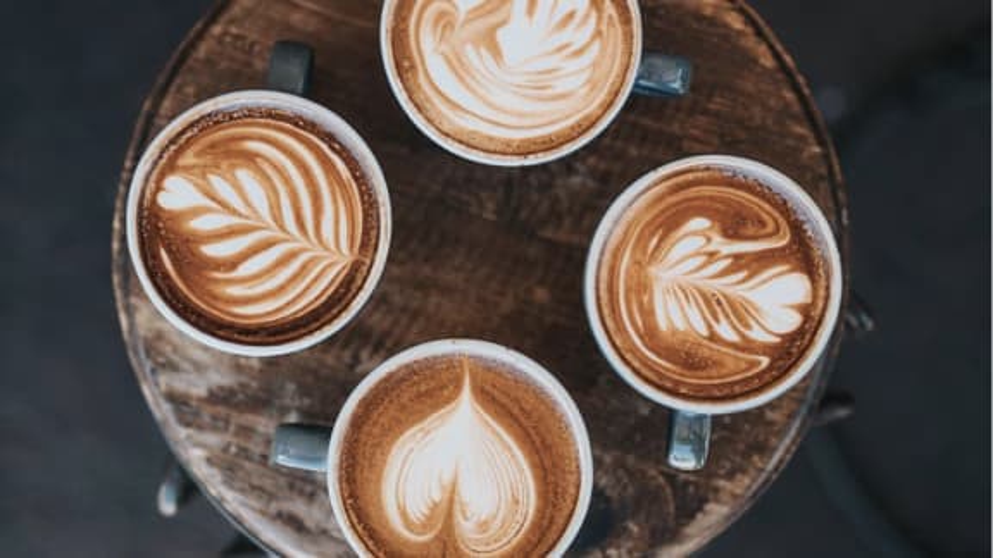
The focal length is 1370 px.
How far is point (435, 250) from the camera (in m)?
0.553
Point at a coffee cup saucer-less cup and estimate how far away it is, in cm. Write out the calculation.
Position in the image: (716, 272)
Opposite edges: (685, 469), (736, 159)
Size in the image = √((736 − 685)² + (469 − 159)²) = 314 px
Physical size ≈ 12.2 cm
Depth = focal length × physical size ÷ size in the image = 1370 × 12.2 ÷ 314 = 53.2 cm
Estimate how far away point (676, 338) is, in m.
0.535
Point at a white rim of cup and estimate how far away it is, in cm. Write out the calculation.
Position in the image: (269, 104)
Opposite edges: (197, 338), (314, 104)
Size in the image = √((314 − 197)² + (338 − 104)²) = 262 px
Physical size ≈ 9.8 cm
Depth = focal length × physical size ÷ size in the image = 1370 × 9.8 ÷ 262 = 51.2 cm
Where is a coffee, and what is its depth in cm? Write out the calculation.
Position in the image: (257, 224)
Opposite edges: (147, 171), (368, 279)
Size in the image = √((368 − 147)² + (279 − 171)²) = 246 px
Physical size ≈ 9.4 cm
Depth = focal length × physical size ÷ size in the image = 1370 × 9.4 ÷ 246 = 52.3 cm
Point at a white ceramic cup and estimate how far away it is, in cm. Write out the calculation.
Position in the image: (702, 410)
Opposite edges: (674, 465), (750, 162)
Size in the image = √((750 − 674)² + (465 − 162)²) = 312 px
Physical size ≈ 11.9 cm
Depth = focal length × physical size ÷ size in the image = 1370 × 11.9 ÷ 312 = 52.3 cm
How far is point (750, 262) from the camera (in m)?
0.538
